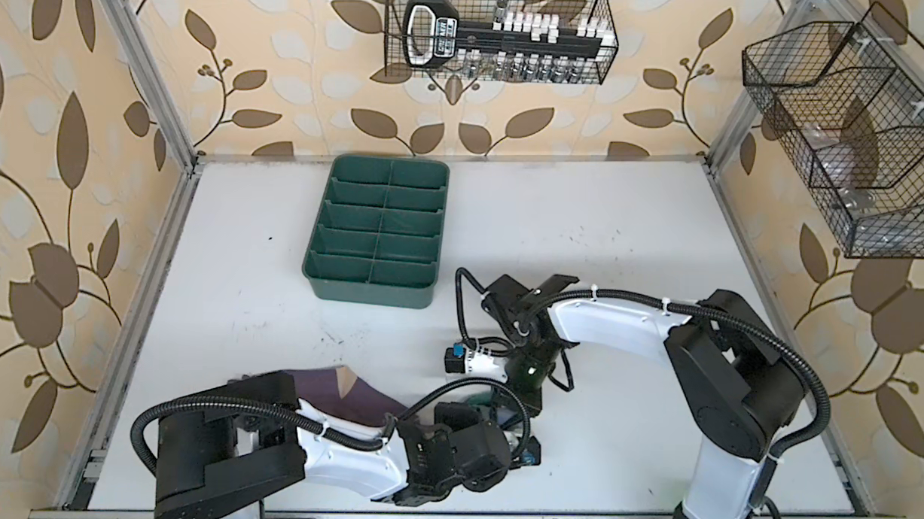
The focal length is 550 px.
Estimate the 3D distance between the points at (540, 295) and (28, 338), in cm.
70.5
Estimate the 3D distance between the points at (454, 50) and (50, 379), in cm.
78.9
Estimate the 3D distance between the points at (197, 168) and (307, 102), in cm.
31.5
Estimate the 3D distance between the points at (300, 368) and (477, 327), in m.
0.313
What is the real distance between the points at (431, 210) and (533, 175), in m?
0.292
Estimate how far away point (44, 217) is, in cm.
80.6
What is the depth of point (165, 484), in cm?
44.3
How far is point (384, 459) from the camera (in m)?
0.568
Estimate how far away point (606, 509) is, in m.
0.782
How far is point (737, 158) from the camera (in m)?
1.203
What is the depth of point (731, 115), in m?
1.164
